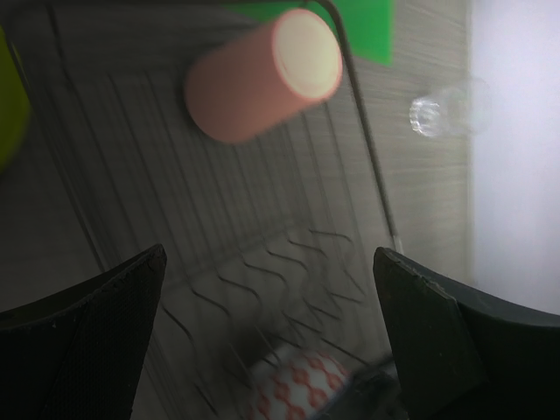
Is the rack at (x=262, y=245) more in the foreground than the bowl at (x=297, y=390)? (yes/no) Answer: no
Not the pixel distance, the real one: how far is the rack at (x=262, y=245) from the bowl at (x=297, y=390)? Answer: Best guess: 15.8 cm.
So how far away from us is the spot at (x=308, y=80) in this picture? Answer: Around 23.1 cm.
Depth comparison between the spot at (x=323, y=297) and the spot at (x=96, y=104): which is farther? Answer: The spot at (x=323, y=297) is deeper.
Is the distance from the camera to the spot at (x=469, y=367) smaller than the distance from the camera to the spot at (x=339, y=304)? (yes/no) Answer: yes
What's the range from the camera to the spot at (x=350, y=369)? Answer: The camera is 48.5 cm from the spot at (x=350, y=369).
